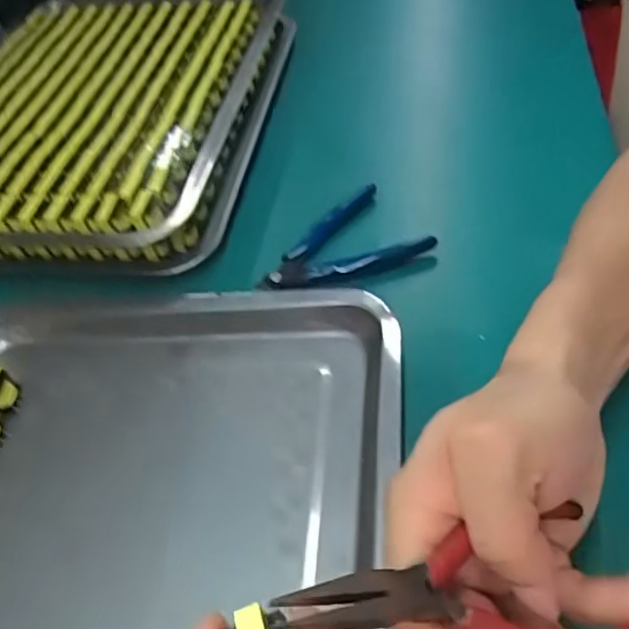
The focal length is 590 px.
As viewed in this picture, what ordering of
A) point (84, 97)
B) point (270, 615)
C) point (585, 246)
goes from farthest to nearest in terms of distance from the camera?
point (84, 97), point (585, 246), point (270, 615)

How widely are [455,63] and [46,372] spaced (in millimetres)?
697

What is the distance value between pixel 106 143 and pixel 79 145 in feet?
0.067

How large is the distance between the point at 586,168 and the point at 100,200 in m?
0.970

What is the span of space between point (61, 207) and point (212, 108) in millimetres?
149

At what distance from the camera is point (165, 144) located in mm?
445

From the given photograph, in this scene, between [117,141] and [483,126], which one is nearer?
[117,141]

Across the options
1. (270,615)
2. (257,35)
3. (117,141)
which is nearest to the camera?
(270,615)

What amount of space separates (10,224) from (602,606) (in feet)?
1.358

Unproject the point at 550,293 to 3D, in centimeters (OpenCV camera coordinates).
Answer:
(11.1, -1.0, 27.4)

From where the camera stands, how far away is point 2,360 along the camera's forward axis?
1.289 feet

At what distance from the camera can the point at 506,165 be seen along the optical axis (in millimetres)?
1034

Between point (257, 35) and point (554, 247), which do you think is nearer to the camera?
point (257, 35)

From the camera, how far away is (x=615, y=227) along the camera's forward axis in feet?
0.973

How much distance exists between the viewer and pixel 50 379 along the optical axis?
38.0 cm

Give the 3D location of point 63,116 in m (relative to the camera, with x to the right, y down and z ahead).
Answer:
(-0.204, -0.162, 0.494)

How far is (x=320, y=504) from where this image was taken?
0.301 m

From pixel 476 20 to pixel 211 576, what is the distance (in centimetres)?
73.0

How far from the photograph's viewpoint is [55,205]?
16.52 inches

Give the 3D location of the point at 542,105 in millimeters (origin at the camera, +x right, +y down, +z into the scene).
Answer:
(371, -340, 952)

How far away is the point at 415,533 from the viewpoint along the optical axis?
0.655 ft

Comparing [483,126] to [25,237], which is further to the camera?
[483,126]

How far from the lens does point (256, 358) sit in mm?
366
